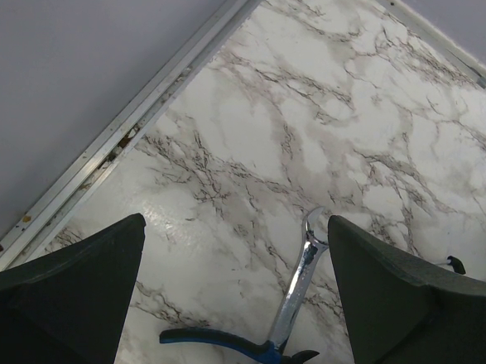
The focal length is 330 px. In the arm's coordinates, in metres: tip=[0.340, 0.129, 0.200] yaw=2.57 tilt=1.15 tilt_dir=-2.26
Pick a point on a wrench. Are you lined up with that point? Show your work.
Wrench: at (301, 268)
Spot straight below the gripper: (195, 247)
Gap right in the image ≈ 0.112 m
Gap up in the image ≈ -0.021 m
Image right, in the arm's axes = (cos(yaw), sin(yaw)) = (cos(2.57), sin(2.57)) = (-0.841, 0.541)
Image up, in the arm's axes = (-sin(yaw), cos(yaw)) = (-0.541, -0.841)
Move = gap right × image right + gap up × image up = 0.112 × (-0.841, 0.541) + (-0.021) × (-0.541, -0.841) = (-0.083, 0.078) m
Goal = tip + move = (0.340, 0.129) + (-0.083, 0.078) = (0.257, 0.207) m
Distance to move = √((-0.083)² + 0.078²) = 0.114 m
Lined up (within 0.02 m)? 0.114 ≥ 0.02, so no
